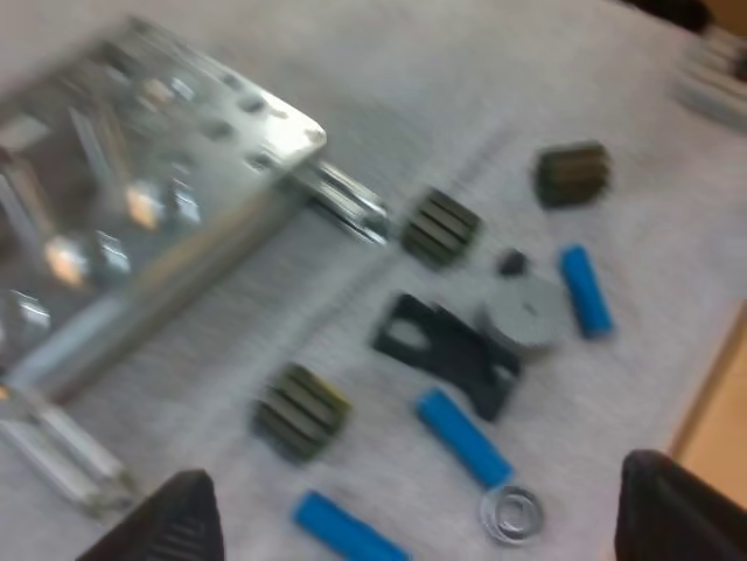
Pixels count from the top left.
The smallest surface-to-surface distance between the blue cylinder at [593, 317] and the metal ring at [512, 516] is 10 cm.
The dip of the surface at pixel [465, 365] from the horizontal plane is 11 degrees.
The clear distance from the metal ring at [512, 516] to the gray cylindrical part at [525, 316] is 7 cm.
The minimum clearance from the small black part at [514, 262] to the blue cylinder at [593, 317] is 2 cm.
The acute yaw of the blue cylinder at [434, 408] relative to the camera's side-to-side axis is 50 degrees.
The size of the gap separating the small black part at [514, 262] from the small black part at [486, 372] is 5 cm.
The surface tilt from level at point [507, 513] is 2 degrees.
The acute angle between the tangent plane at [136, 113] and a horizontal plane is 2 degrees.
